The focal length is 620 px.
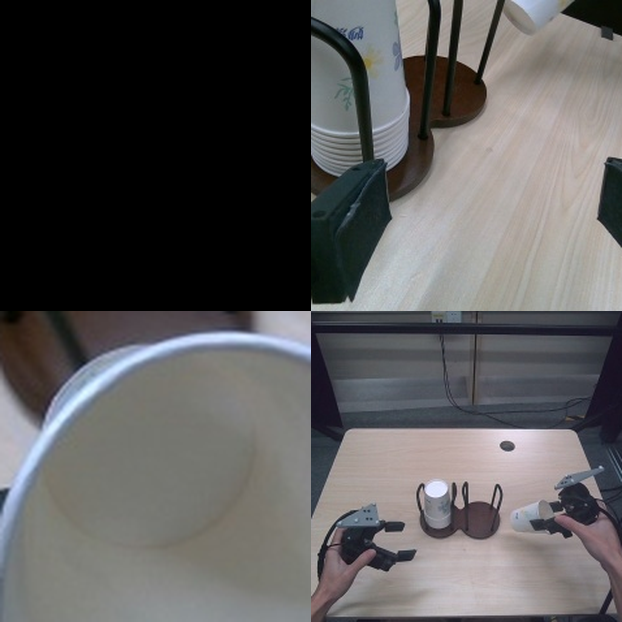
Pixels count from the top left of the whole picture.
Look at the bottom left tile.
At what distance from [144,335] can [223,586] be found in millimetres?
135

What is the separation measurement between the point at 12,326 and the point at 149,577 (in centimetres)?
15.3

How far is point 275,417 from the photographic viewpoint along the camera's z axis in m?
0.129

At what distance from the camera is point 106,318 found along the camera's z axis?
0.821 ft

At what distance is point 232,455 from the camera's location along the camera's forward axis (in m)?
0.153

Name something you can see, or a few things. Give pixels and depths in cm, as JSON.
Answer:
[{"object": "single white paper cup", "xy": [215, 580], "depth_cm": 13.8}]

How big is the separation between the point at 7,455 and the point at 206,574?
0.129 meters

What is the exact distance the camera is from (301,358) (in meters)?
0.078

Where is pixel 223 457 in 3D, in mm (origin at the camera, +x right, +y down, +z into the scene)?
(17, -2, 153)

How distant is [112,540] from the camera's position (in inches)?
6.31

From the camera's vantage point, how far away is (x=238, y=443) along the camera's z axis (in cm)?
15.1

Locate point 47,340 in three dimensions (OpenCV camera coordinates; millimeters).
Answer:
(-43, -50, 251)

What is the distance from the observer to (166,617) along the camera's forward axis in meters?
0.126

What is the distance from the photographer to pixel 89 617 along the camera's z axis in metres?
0.117
